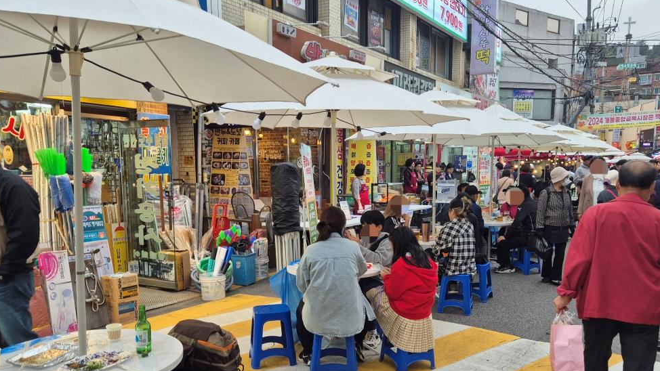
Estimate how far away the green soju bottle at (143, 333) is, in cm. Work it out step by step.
Endpoints: (142, 303), (143, 357)
Physical size ≈ 31.8 cm
Apparent size = √((143 - 142)² + (357 - 303)²) = 54 px
Focal length ≈ 510 px
Depth = focal length · physical size / apparent size = 510 · 31.8 / 54 = 300.3 cm
